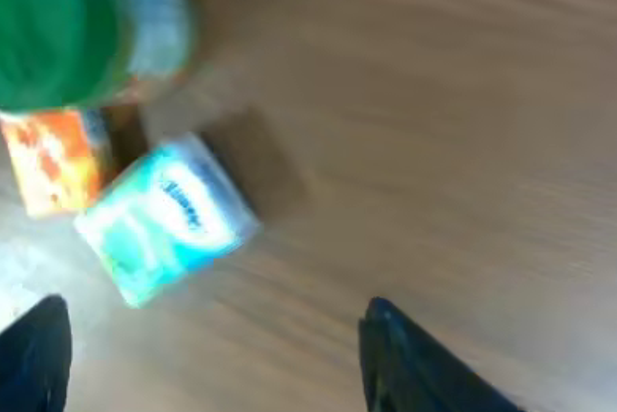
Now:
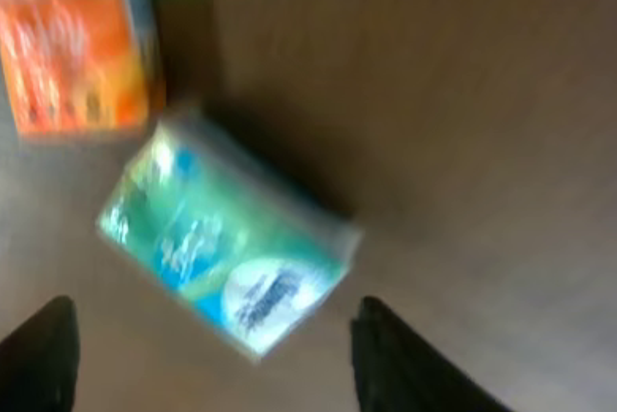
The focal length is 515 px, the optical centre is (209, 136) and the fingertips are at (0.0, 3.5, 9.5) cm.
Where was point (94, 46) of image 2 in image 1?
[64, 154]
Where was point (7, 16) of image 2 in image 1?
[14, 143]
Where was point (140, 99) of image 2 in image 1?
[94, 183]
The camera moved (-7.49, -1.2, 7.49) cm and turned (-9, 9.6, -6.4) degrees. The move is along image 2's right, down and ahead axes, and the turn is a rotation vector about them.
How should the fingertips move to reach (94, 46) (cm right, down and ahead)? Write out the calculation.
Same point in image 1: (64, 154)
Lens distortion: small
With the camera's turn undone = (64, 154) rotated by (9, -9.6, 6.4) degrees = (-33, 49)
Shift in x = -33 - 94 = -127 px
Pixels from centre = -33 - 209 = -242 px
Depth = (focal length * move right - pixels from centre * move ahead) / shift = (515 * (-7.49) - (-242) * 7.49) / (-127) = (-3857.35 - (-1812.58)) / (-127) = -2044.77 / (-127) = 16.1 cm
Right of the camera = (x - centre x) * depth / focal length = (94 - 209) * 16.1 / 515 = -3.6 cm
Down from the camera = (y - centre y) * depth / focal length = (46 - 136) * 16.1 / 515 = -2.8 cm
From the fingertips = (right, down, depth) - fingertips = (-3.6, -2.8, 16.1) - (0.0, 3.5, 9.5) = (-3.6, -6.3, 6.6) cm
Is that point where the fingertips would close? no
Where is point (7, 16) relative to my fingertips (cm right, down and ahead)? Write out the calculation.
Same point in image 1: (14, 143)
Lens distortion: small
With the camera's turn undone = (14, 143) rotated by (9, -9.6, 6.4) degrees = (-91, 29)
Shift in x = -91 - 7 = -98 px
Pixels from centre = -91 - 209 = -300 px
Depth = (focal length * move right - pixels from centre * move ahead) / shift = (515 * (-7.49) - (-300) * 7.49) / (-98) = (-3857.35 - (-2247)) / (-98) = -1610.35 / (-98) = 16.4 cm
Right of the camera = (x - centre x) * depth / focal length = (7 - 209) * 16.4 / 515 = -6.4 cm
Down from the camera = (y - centre y) * depth / focal length = (16 - 136) * 16.4 / 515 = -3.8 cm
From the fingertips = (right, down, depth) - fingertips = (-6.4, -3.8, 16.4) - (0.0, 3.5, 9.5) = (-6.4, -7.3, 6.9) cm
Is that point where the fingertips would close? no
